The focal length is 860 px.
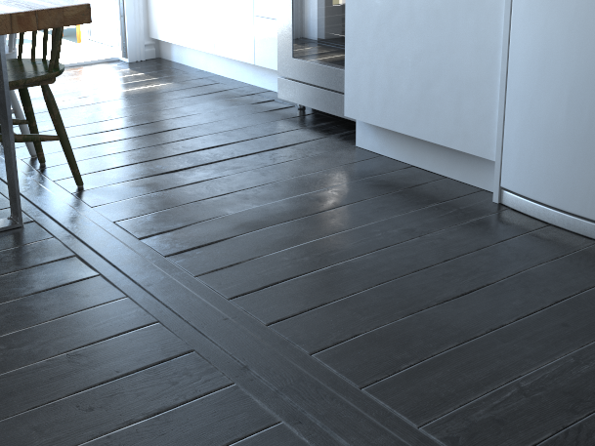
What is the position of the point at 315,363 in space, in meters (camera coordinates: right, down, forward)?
(0.04, 0.32, 2.02)

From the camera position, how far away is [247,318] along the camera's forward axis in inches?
87.0

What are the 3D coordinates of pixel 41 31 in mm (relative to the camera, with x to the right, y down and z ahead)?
(-2023, -1508, 6576)

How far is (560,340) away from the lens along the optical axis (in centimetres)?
213

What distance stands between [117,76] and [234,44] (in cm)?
80

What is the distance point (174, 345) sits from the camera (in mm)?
2084

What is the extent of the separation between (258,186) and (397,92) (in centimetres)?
64

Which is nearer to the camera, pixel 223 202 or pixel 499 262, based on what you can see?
pixel 499 262

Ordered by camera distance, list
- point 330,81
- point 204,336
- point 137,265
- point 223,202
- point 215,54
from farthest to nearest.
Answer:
point 215,54
point 330,81
point 223,202
point 137,265
point 204,336

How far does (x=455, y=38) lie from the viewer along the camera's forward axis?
2950mm

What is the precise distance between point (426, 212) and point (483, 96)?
17.2 inches

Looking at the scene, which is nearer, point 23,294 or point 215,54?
point 23,294

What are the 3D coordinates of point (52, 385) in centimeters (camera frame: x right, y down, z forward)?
(-55, 36, 192)

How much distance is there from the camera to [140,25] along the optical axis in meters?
5.32

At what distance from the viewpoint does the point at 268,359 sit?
202cm

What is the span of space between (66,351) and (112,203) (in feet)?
3.31

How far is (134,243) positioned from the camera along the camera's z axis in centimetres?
265

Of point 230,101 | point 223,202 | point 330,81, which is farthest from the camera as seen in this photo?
point 230,101

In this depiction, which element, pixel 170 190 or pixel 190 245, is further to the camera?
pixel 170 190

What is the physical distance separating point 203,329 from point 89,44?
3895 millimetres

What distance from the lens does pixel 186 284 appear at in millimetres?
2390

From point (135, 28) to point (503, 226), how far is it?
3.27m

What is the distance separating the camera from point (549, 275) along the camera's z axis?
246 centimetres
